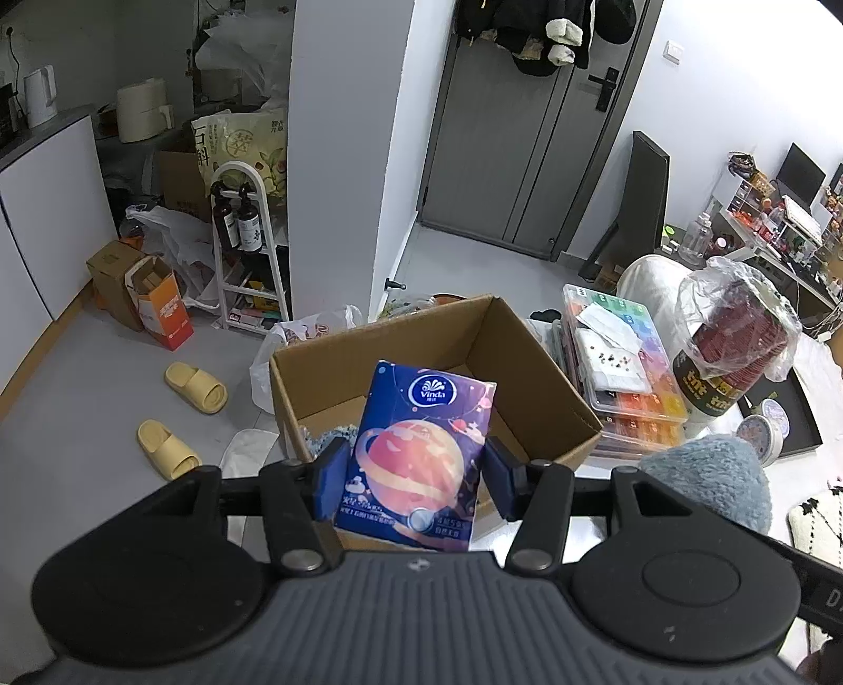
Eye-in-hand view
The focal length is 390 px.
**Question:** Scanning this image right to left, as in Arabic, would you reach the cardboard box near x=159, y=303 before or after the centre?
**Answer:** after

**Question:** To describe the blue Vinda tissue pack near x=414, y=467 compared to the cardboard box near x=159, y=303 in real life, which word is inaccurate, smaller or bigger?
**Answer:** bigger

